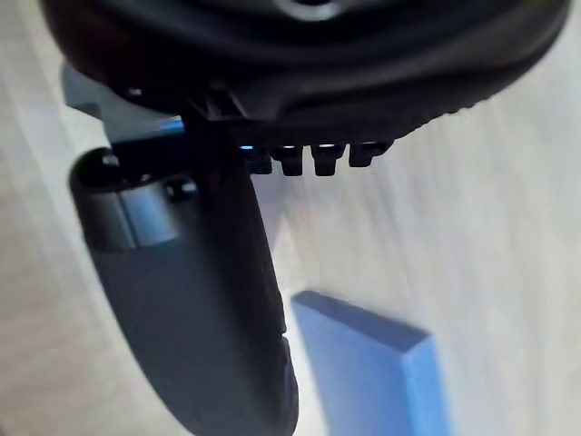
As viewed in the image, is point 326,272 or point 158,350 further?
point 326,272

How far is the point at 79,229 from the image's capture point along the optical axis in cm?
31.2

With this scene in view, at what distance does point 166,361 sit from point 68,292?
0.332 m

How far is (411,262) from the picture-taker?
26.3 cm

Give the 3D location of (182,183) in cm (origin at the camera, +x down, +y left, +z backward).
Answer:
(-0.7, 2.2, -5.2)

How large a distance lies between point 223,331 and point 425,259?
8.88 inches

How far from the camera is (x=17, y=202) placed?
291mm

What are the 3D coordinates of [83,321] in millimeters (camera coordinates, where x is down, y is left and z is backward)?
(114, 245, -313)

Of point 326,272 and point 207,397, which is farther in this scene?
point 326,272

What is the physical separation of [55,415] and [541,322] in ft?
1.559

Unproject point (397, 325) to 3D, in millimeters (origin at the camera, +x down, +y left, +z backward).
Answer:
(115, -112, -304)

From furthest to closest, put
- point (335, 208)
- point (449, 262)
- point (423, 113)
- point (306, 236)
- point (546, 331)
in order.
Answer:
point (306, 236) > point (335, 208) > point (449, 262) > point (546, 331) > point (423, 113)

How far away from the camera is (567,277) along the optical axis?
0.158m

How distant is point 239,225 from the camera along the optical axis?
65mm

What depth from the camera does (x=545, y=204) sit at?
0.518 ft

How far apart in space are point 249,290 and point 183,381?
3.0 cm

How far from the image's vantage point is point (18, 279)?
29.0 centimetres

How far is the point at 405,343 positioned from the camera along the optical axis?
275 mm

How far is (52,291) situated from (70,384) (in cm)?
11.0

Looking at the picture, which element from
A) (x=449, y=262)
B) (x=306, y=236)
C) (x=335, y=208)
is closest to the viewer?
(x=449, y=262)

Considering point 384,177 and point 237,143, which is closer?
point 237,143

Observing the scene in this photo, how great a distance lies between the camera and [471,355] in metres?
0.234

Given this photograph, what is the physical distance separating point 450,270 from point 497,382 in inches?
3.78
